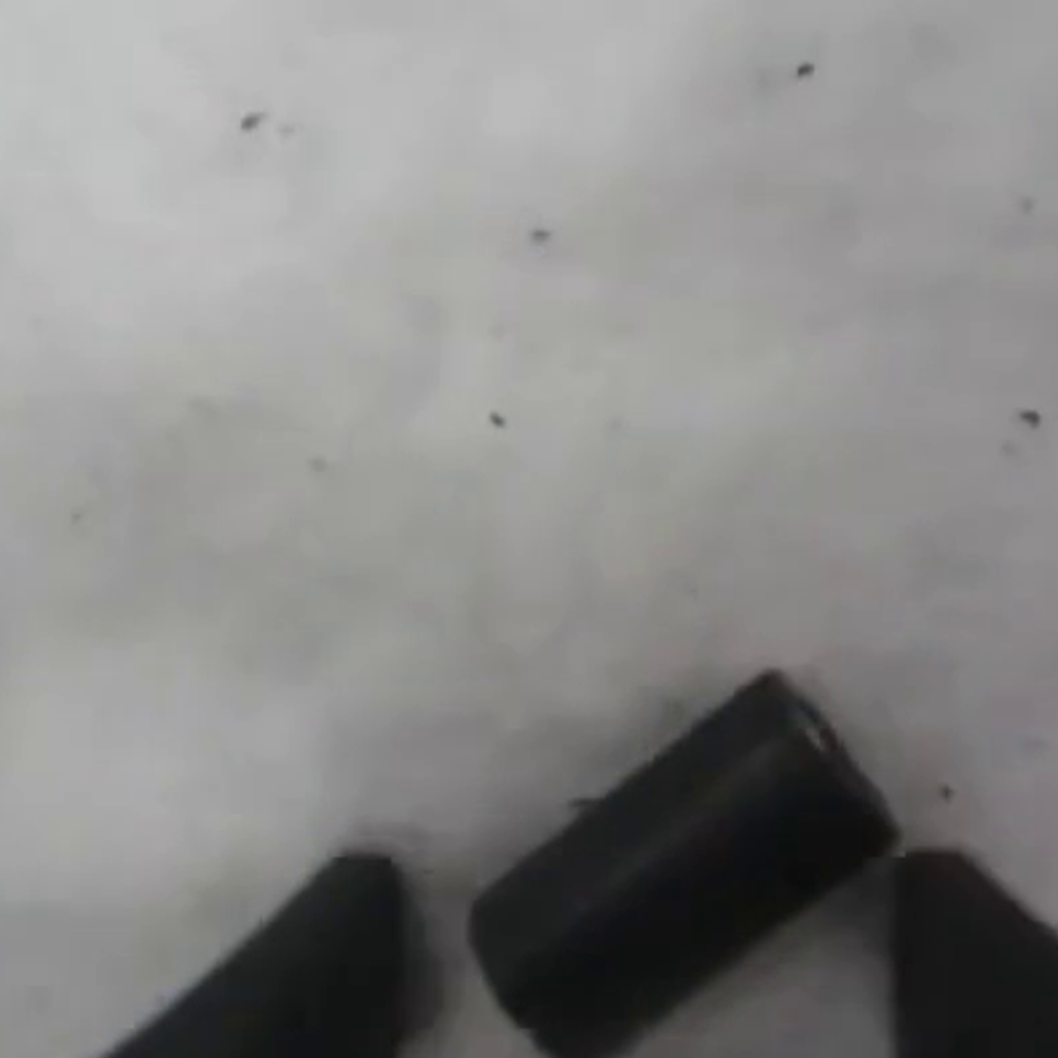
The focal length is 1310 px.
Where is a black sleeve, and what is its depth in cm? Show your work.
Location: (689, 858)
Endpoints: (608, 790), (735, 959)
Span in the image = √((735 - 608)² + (959 - 790)²) = 211 px
Real span ≈ 1.7 cm
Depth = focal length × real span / span in the image = 1310 × 1.7 / 211 = 10.6 cm
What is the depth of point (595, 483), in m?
0.113
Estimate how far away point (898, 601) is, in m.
0.116
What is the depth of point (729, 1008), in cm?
12.1
